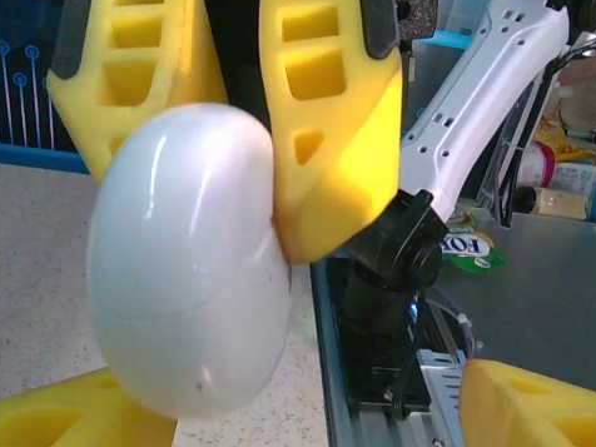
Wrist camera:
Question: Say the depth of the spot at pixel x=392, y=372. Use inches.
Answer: ~16.5 in

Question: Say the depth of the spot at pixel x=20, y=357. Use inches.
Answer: ~15.1 in

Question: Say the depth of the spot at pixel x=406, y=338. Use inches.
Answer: ~17.9 in

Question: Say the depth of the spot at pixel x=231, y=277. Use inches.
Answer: ~2.5 in

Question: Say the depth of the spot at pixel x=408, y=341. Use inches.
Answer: ~17.9 in

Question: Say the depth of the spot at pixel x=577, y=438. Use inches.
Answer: ~2.6 in

